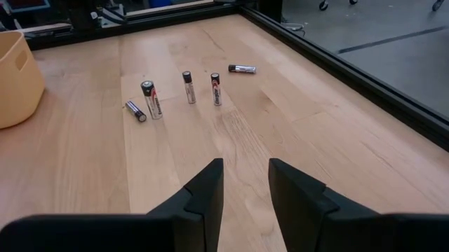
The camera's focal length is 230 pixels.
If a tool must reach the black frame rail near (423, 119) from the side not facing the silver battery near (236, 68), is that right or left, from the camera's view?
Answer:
Right
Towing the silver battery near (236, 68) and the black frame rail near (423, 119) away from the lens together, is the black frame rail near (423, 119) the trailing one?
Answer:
Yes
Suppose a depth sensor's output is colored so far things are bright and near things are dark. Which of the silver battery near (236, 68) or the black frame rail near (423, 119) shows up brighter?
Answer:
The silver battery
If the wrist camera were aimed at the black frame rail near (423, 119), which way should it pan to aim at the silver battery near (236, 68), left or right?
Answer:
Left
